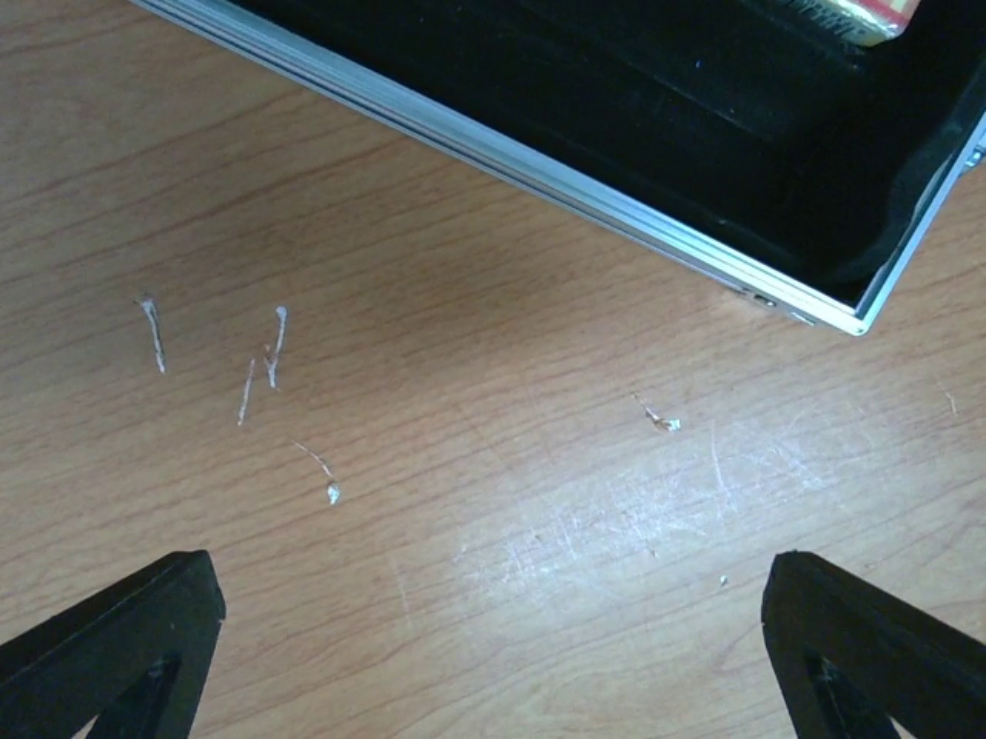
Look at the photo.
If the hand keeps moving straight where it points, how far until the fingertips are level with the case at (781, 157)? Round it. Estimated 8cm.
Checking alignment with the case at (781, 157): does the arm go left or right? The case at (781, 157)? right.
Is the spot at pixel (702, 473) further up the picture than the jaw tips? Yes.
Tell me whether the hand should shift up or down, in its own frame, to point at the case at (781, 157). Move the gripper up.
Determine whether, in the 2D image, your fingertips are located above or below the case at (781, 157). The fingertips appear below the case at (781, 157) in the 2D image.
